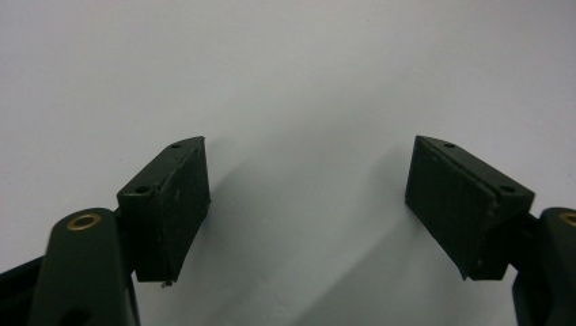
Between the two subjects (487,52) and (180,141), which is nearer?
(180,141)

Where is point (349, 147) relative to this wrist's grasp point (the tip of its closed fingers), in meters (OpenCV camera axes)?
(0.014, -0.014, 0.002)

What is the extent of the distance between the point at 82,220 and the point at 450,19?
6.49 inches

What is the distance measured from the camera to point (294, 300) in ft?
0.312

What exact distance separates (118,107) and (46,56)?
4.8cm

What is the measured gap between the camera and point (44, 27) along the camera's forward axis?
14.1 cm

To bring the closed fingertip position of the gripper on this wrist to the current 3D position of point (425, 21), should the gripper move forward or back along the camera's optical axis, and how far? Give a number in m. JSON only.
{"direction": "forward", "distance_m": 0.025}

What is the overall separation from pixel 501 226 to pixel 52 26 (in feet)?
0.639

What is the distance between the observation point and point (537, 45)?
13.2 cm

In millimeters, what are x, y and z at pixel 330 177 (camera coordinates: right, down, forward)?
(16, 5, 111)

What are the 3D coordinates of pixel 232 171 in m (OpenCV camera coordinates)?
(-0.021, 0.003, 0.112)

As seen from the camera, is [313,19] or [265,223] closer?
[265,223]

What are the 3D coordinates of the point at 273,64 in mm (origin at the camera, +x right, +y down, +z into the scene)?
(-6, -44, 131)

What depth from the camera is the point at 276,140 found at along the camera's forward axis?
117 mm

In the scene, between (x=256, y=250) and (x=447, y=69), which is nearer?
(x=256, y=250)

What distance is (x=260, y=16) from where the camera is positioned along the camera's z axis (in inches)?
5.57

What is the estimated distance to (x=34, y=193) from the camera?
0.110 meters

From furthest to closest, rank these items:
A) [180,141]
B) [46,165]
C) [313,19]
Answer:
1. [313,19]
2. [46,165]
3. [180,141]

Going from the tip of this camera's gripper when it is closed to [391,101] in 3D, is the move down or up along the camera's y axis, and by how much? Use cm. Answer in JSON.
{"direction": "up", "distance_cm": 3.3}

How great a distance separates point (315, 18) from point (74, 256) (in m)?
0.133

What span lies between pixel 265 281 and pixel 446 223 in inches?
2.28

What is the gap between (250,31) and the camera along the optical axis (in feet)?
0.453

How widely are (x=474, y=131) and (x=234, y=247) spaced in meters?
0.103

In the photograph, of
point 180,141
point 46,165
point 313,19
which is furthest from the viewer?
point 313,19

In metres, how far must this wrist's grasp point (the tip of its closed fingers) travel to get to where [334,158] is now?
0.013

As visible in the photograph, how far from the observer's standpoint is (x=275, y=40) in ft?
0.446

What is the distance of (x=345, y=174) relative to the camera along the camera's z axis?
111mm
